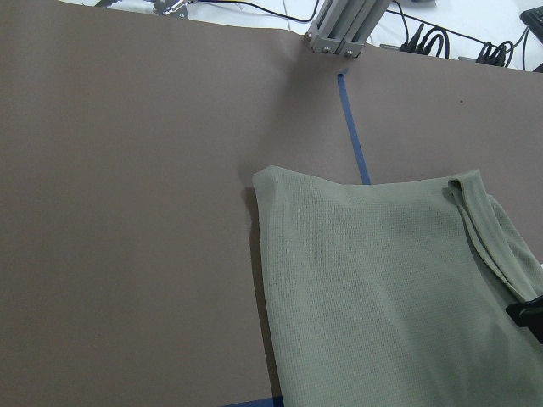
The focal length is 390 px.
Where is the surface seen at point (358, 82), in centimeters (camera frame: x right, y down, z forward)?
(10.7, -15.3, 48.9)

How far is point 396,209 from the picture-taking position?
41.8 cm

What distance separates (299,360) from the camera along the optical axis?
0.319m

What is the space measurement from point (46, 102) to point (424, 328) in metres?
0.402

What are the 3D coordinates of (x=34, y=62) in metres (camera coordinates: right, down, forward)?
(-0.220, -0.133, 0.364)

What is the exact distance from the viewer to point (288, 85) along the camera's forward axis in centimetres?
45.1

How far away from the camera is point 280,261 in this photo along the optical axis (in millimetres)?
344

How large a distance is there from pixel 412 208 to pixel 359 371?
18.3cm

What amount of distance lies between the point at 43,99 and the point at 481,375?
473 millimetres

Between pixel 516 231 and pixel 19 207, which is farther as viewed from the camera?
pixel 516 231

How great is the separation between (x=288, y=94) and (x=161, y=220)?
20.8 centimetres

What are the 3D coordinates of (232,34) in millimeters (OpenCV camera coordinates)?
(-46, -199, 457)

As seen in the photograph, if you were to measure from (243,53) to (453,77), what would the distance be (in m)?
0.306

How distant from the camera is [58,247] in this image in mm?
305

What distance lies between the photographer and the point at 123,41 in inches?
15.97

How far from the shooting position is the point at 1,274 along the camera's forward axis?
11.21 inches

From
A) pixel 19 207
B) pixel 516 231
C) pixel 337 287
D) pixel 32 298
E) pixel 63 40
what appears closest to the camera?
pixel 32 298

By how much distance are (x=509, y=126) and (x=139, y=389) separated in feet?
1.826

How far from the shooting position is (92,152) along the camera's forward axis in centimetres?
34.5

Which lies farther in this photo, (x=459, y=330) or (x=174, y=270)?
(x=459, y=330)

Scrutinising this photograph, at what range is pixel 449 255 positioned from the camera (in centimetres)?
41.6

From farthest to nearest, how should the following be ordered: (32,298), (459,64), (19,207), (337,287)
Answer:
(459,64)
(337,287)
(19,207)
(32,298)
